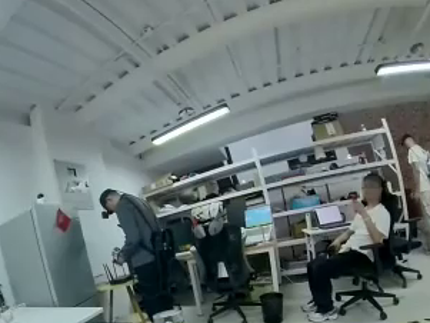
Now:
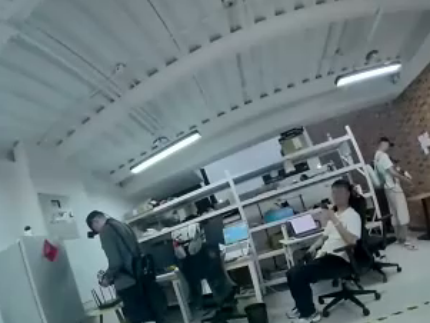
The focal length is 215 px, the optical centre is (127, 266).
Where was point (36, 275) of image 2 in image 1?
[47, 245]
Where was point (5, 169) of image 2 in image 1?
[19, 133]
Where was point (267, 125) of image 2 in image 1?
[300, 107]
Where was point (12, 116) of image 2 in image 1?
[29, 78]
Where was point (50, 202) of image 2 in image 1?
[66, 170]
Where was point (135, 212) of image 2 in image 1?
[153, 186]
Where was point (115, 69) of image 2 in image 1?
[142, 31]
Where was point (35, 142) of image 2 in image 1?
[52, 106]
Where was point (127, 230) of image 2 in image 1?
[146, 205]
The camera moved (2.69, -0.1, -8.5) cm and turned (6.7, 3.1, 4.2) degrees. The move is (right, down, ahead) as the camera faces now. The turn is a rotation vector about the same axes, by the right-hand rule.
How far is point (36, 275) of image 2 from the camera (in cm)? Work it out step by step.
Same point in image 1: (47, 245)
Lens distortion: small
Corrected for the turn = (47, 245) rotated by (-6.7, -3.1, -4.2) degrees = (33, 276)
Parallax in x = 33 - 36 = -3 px, too small to triangulate
Depth by eye: about 157.4 cm
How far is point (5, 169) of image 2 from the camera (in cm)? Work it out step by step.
Same point in image 1: (19, 133)
Lens distortion: too large to triangulate
Depth by eye: about 220.8 cm
